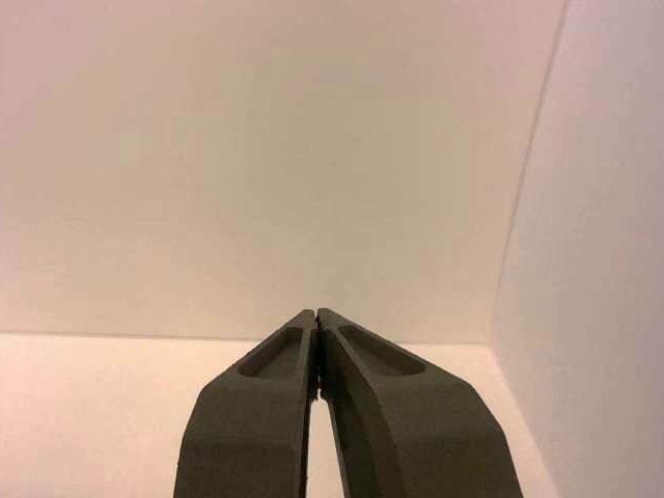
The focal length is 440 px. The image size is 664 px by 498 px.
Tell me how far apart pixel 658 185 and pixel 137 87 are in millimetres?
535

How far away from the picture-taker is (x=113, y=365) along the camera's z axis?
61.0 centimetres

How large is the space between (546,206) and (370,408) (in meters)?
0.52

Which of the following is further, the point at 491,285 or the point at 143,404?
the point at 491,285

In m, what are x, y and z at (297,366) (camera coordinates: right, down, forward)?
(-0.008, 0.025, 0.095)

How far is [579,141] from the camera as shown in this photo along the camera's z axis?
19.07 inches

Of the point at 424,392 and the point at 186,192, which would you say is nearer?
the point at 424,392

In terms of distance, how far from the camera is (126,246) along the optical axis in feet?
1.94

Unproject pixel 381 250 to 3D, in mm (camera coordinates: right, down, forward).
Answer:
(64, 2, 607)

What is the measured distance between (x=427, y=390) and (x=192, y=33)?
51.3cm

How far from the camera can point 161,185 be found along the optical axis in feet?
1.82

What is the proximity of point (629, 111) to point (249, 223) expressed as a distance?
419 millimetres

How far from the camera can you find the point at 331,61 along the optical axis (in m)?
0.50

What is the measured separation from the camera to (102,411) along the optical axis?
53.9cm

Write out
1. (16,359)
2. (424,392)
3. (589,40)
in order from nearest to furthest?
(424,392) → (589,40) → (16,359)

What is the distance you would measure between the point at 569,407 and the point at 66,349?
2.207 feet

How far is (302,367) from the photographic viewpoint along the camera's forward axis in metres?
0.09

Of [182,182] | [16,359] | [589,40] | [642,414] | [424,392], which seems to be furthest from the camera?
[16,359]

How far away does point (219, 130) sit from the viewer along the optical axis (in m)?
0.53

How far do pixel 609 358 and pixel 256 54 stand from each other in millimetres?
484

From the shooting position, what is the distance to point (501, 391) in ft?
2.00

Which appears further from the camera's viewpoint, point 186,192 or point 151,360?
point 151,360

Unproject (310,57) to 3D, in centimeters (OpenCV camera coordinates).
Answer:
(-2.6, -21.6, 49.7)
